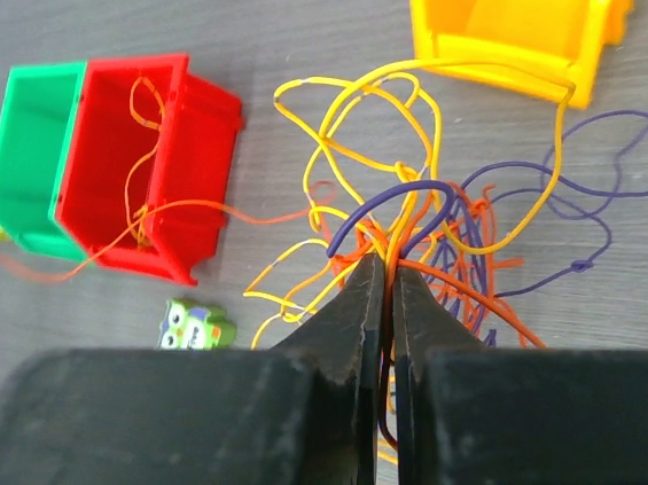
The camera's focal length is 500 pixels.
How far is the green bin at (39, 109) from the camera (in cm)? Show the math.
Real size ~ 18.4 cm
Edges: (32, 252), (33, 65)
Apparent size = sqrt((33 - 32)**2 + (252 - 65)**2) = 187 px
Depth = focal length * real size / apparent size = 500 * 18.4 / 187 = 49.2 cm
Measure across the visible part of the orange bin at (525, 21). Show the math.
Real size ~ 12.7 cm
Edges: (413, 21), (624, 21)
Apparent size = 624 - 413 = 211 px
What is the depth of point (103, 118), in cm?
44.0
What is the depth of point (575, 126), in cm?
32.3
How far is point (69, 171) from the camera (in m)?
0.417
